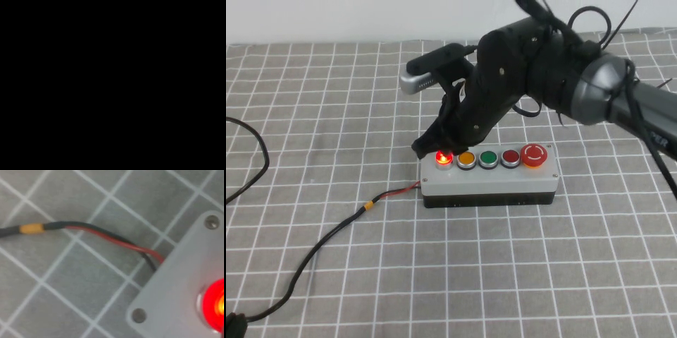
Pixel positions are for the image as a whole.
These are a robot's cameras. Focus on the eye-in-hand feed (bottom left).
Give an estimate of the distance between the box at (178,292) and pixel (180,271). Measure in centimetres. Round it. about 1 centimetre
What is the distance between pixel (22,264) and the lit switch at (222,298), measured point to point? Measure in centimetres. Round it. about 15 centimetres
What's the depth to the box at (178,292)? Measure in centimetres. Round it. about 17 centimetres
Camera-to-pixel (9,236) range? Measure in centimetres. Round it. about 25 centimetres
